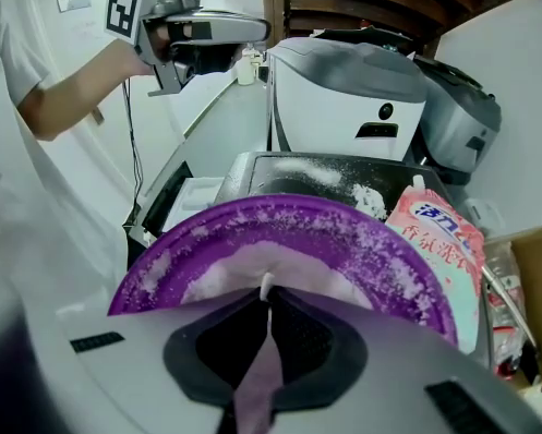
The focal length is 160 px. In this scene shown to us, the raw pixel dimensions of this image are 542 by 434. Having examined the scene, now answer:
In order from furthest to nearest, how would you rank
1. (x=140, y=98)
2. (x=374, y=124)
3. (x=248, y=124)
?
(x=248, y=124) > (x=140, y=98) > (x=374, y=124)

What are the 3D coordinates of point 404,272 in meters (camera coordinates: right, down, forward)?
(0.074, 0.032, 0.075)

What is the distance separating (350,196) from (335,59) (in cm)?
34.7

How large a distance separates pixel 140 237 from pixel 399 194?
1724 mm

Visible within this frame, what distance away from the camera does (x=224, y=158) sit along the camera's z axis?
5.454 feet

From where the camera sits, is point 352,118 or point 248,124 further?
point 248,124

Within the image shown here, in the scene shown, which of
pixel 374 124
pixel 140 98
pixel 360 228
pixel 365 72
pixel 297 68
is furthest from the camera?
pixel 140 98

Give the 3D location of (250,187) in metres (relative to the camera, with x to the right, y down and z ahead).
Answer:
(-0.040, -0.058, 0.314)

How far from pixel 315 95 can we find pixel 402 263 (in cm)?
45.5

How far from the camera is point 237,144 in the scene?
1789mm

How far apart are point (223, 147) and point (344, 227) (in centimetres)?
194.9

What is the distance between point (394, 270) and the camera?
0.080 metres

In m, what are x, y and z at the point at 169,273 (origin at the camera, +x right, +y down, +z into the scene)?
(-0.071, 0.040, 0.103)

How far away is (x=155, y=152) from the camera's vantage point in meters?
1.479

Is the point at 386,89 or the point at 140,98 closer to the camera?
the point at 386,89

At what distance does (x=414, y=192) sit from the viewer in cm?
25.6

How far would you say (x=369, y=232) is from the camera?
0.283 ft

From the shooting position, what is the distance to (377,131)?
41.8cm

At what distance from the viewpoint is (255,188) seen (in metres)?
0.312

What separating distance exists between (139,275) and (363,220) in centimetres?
12.3

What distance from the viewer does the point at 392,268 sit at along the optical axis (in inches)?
3.21

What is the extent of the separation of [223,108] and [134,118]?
5.362 feet

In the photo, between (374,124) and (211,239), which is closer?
(211,239)
